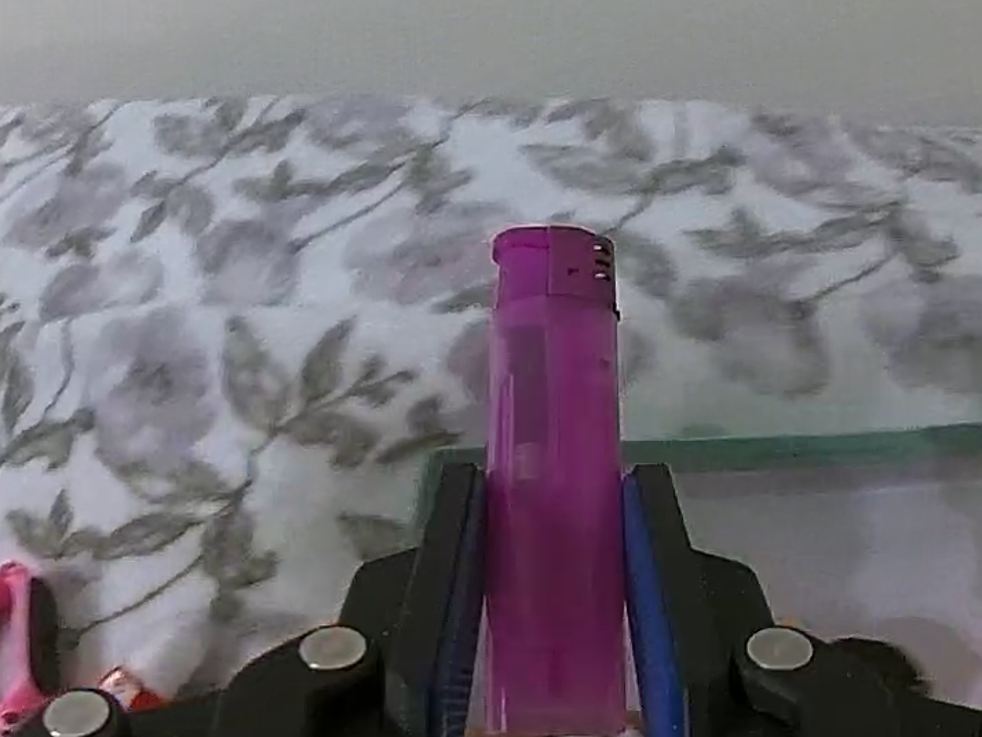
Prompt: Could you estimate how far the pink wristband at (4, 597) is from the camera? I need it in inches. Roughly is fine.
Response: About 9 in.

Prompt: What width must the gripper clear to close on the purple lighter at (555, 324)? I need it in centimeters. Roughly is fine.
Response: My estimate is 2 cm.

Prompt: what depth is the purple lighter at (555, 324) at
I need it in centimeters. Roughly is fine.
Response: Its depth is about 13 cm.

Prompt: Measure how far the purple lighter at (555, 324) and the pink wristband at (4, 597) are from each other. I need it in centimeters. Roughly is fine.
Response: About 24 cm apart.

